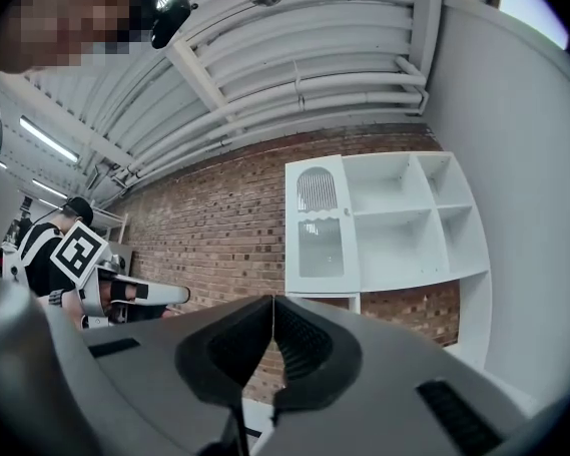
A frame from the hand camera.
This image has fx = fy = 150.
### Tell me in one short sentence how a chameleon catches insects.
A chameleon catches insects by shooting out its long, sticky tongue.

### How much farther from the camera is point (360, 105) than the spot at (321, 234)? Measure in m. No need to be exact.
Approx. 0.31 m

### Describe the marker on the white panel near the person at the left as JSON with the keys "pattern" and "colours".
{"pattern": "blocky square fiducial marker", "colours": ["black", "white"]}

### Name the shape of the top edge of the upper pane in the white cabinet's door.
Rounded arch

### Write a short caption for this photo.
Gripper view of a white cabinet in a workshop

